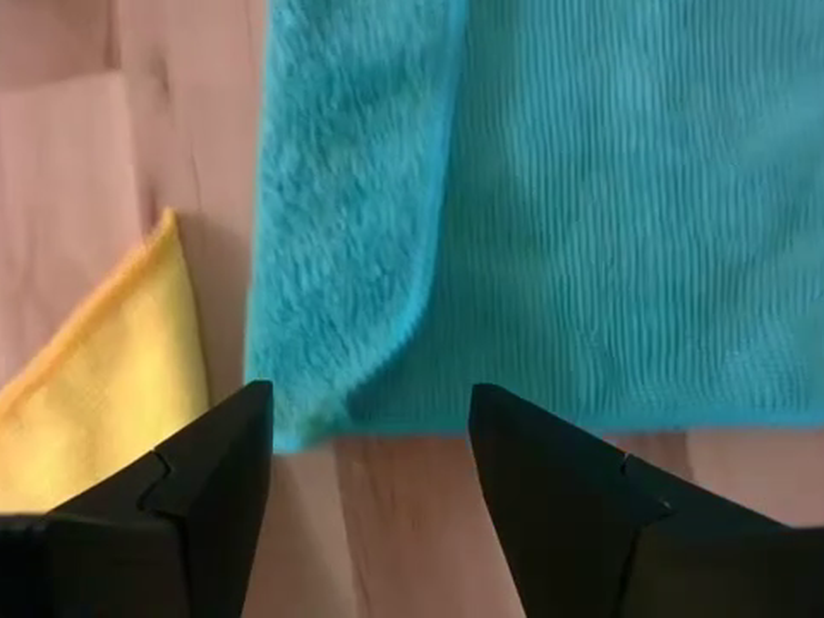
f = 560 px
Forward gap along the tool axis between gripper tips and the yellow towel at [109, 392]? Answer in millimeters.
About 33 mm.
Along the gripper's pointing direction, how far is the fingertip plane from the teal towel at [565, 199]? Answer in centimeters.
The teal towel at [565, 199] is 4.9 cm ahead.
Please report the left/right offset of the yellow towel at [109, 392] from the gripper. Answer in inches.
2.7 in left to line up with the yellow towel at [109, 392].
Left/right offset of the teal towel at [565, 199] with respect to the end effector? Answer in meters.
Should be 0.050 m right.
